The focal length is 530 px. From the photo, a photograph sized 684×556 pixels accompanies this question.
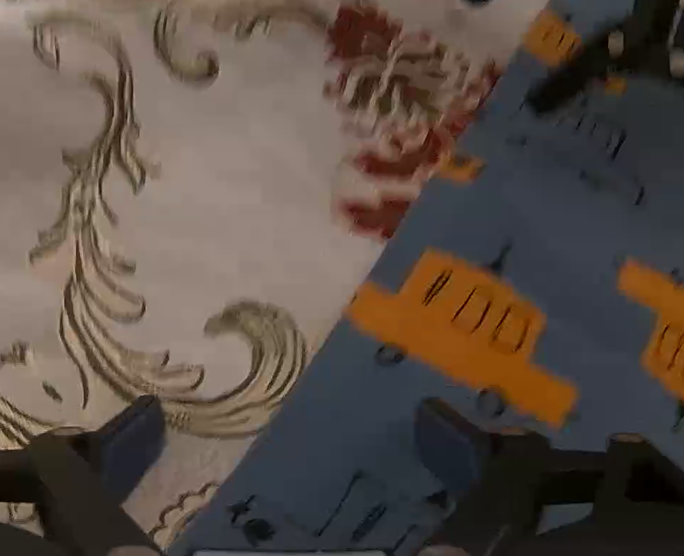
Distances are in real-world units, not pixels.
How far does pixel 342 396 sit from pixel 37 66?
0.157 m

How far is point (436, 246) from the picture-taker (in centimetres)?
18.2

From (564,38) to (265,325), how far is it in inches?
8.25

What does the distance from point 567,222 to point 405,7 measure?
13.5 cm

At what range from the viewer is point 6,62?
152 mm

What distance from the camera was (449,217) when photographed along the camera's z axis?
18.7cm

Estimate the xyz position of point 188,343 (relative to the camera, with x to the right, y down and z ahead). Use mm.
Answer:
(-48, 21, 163)

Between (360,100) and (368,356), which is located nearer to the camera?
(368,356)

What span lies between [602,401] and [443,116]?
0.129 metres

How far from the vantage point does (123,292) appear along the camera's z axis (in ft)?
0.545

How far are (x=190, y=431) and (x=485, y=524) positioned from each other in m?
0.105

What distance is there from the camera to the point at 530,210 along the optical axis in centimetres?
18.6

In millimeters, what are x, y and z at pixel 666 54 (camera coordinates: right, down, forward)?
(113, -75, 146)

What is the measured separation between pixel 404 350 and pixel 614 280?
0.081 meters

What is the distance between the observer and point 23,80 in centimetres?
15.7

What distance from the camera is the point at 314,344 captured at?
16.7cm

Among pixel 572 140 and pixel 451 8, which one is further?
pixel 451 8

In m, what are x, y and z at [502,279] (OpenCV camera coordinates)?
(0.055, 0.001, 0.175)

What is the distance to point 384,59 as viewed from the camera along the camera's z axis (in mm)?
227

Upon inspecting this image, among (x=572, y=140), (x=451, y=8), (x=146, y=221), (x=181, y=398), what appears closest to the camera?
(x=181, y=398)

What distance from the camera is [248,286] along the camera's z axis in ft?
0.577

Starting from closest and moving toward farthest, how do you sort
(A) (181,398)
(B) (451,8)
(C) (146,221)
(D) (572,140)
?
(A) (181,398) → (C) (146,221) → (D) (572,140) → (B) (451,8)

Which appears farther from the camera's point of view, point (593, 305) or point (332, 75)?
point (332, 75)
